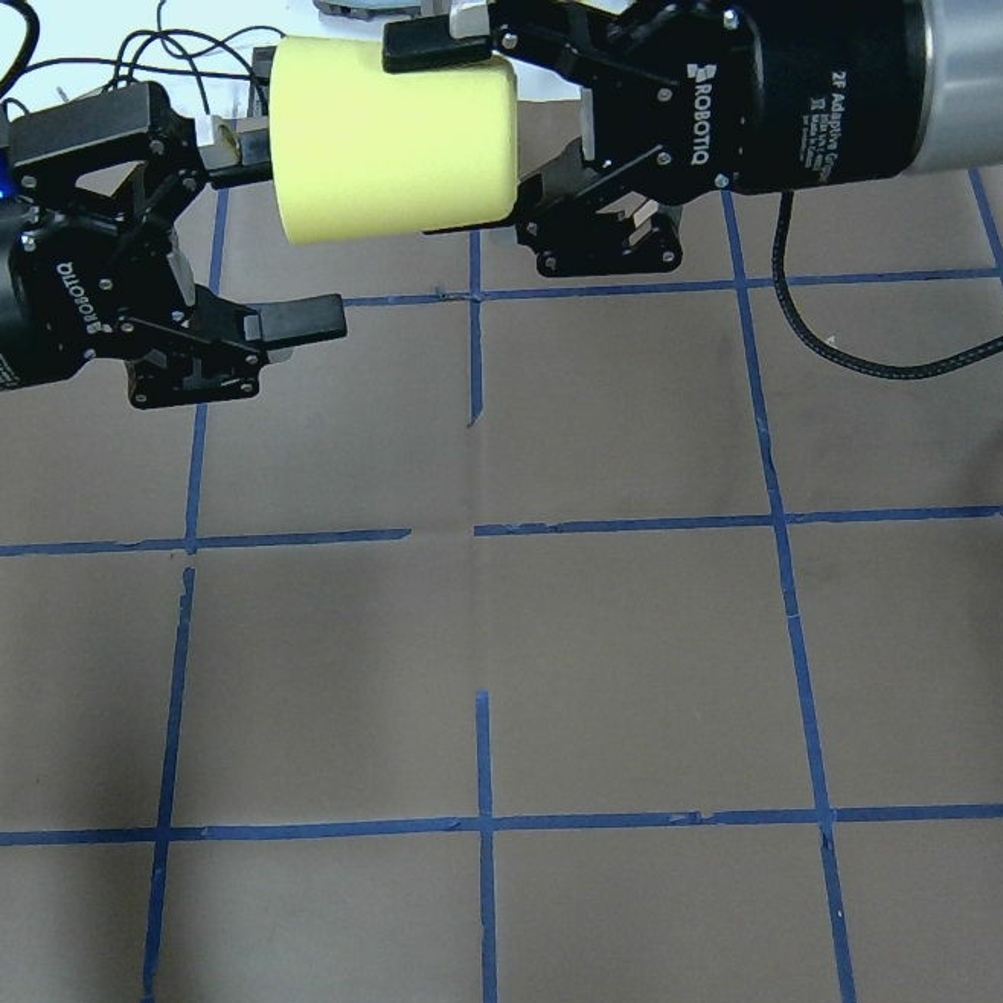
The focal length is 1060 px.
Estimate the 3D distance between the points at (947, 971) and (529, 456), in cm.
49.3
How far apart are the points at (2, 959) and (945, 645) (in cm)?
74.3
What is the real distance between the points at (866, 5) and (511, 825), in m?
0.585
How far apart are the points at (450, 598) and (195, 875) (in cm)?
28.5
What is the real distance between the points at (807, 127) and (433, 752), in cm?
55.3
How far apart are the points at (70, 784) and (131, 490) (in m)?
0.254
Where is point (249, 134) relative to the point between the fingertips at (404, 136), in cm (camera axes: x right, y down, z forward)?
-5.7, 0.4, -1.2
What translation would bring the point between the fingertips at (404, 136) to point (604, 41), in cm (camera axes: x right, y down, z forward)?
7.1, -2.0, -3.4
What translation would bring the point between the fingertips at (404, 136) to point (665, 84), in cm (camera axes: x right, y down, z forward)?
9.1, -0.3, -3.8
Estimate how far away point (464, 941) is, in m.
0.751
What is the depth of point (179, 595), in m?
0.871
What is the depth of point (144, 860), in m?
0.789
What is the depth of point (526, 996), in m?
0.735
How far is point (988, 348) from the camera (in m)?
0.919
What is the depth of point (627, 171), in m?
0.397
